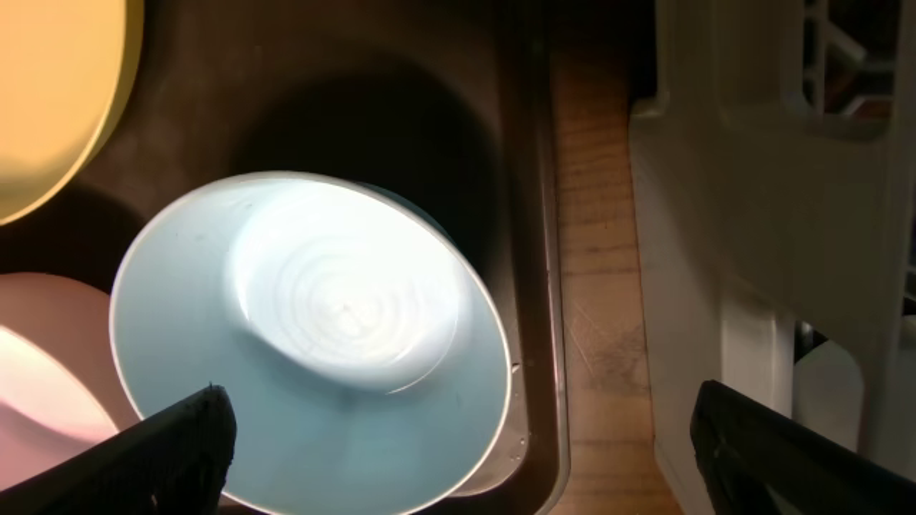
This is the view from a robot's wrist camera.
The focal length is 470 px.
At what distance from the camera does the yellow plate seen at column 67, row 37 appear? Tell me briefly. Depth: 15.0 cm.
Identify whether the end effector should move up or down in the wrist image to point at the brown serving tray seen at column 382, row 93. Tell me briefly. I'd say up.
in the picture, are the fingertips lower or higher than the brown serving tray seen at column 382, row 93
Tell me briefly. In the picture, the fingertips appear lower than the brown serving tray seen at column 382, row 93.
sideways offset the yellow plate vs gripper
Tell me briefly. Close to 12.6 cm to the left.
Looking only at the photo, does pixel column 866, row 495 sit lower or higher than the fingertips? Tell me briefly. Pixel column 866, row 495 is lower in the photo.
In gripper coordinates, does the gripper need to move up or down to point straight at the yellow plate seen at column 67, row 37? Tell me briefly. You'd move up.
